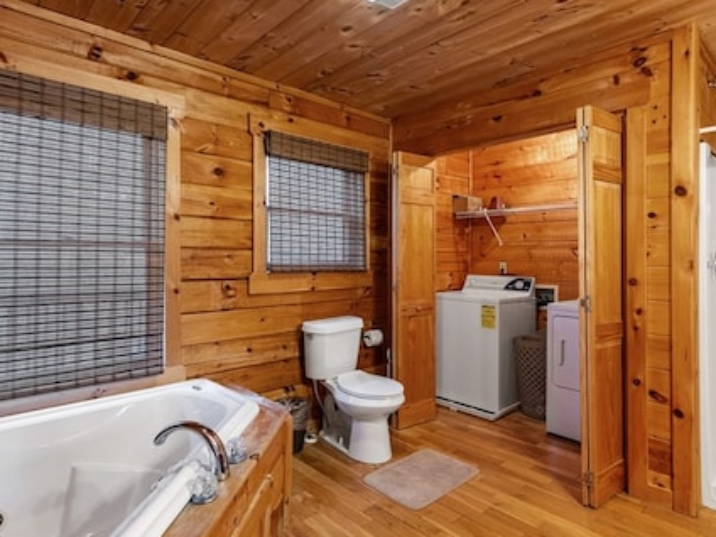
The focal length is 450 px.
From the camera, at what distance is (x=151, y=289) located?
2274 millimetres

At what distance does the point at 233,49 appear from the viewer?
232 centimetres

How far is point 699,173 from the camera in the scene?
2.01 m

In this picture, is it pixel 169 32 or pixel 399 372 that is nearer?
pixel 169 32

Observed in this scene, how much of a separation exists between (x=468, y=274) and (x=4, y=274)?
11.1 feet

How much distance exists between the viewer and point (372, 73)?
259cm

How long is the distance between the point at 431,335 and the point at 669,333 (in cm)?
151

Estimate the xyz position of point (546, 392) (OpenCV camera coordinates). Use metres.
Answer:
(1.32, 0.86, 3.11)

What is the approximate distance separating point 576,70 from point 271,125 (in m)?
1.76

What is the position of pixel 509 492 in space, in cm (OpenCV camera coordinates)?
(76, 112, 225)

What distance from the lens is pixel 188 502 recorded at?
121cm

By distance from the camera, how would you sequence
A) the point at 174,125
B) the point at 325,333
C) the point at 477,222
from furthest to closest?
the point at 477,222 → the point at 325,333 → the point at 174,125

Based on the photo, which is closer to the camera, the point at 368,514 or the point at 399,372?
the point at 368,514

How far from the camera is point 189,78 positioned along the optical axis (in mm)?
2421

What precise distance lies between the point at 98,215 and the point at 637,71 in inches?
105

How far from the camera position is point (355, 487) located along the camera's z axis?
91.6 inches

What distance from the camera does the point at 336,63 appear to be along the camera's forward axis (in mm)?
2462

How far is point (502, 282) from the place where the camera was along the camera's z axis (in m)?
3.76

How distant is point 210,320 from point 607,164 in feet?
7.21

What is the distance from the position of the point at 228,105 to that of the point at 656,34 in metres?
2.20

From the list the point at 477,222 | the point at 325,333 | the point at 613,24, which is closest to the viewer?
the point at 613,24

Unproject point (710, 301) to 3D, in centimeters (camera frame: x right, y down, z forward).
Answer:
(172, 16, 214)

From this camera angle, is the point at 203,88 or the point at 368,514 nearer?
the point at 368,514
